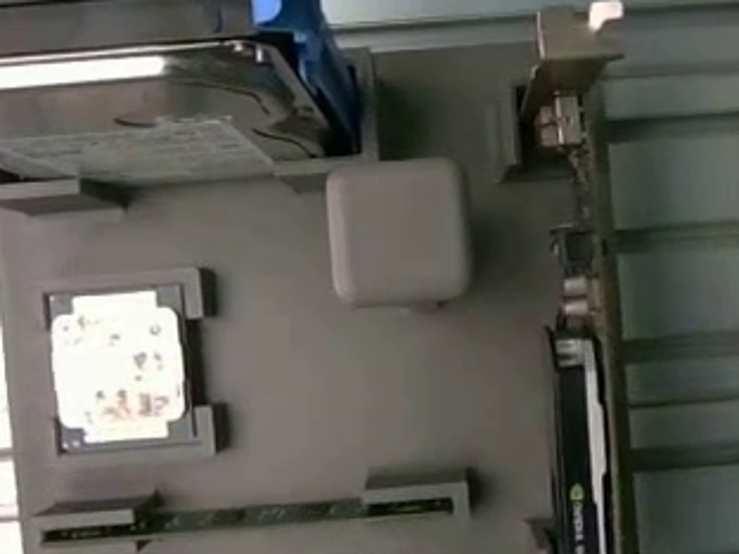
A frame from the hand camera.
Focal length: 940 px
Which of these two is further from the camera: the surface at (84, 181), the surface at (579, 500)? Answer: the surface at (84, 181)
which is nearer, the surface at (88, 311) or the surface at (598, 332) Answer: the surface at (598, 332)
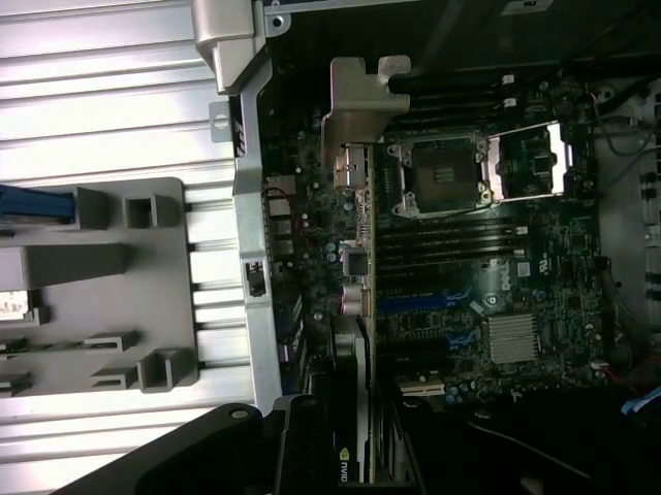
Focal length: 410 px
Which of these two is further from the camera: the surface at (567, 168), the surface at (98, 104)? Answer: the surface at (98, 104)
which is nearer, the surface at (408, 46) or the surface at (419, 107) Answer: the surface at (408, 46)
